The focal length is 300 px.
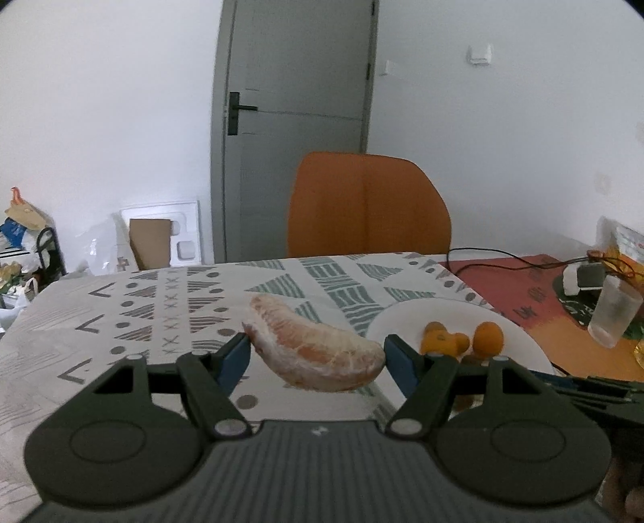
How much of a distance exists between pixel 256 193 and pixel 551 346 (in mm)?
1499

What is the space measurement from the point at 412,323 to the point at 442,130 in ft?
3.443

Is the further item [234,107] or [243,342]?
[234,107]

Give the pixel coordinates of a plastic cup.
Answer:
[614,311]

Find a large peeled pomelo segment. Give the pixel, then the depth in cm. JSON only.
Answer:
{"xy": [314, 350], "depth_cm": 12.9}

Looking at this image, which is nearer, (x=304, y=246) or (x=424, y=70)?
(x=304, y=246)

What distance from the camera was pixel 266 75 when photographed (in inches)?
50.69

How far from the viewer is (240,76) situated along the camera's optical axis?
49.05 inches

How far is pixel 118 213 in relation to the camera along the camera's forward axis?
4.306 ft

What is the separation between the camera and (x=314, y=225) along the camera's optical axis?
0.662 m

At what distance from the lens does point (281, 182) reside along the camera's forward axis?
1.575 metres

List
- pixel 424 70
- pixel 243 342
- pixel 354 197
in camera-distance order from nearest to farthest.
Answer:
pixel 243 342, pixel 354 197, pixel 424 70

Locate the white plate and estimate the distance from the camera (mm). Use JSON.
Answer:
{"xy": [402, 318], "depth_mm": 307}

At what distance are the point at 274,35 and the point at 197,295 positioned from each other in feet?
4.911

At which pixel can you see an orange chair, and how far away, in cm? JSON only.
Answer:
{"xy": [366, 205], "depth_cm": 76.9}

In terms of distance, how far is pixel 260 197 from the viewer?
157.6 centimetres

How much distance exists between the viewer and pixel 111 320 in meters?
0.293

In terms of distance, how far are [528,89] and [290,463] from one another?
1.055 meters

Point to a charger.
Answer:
[583, 277]

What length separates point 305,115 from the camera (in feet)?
4.771

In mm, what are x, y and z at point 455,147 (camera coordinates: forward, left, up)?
(1010, -524, 469)

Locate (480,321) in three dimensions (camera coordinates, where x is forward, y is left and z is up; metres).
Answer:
(0.309, -0.187, -0.061)
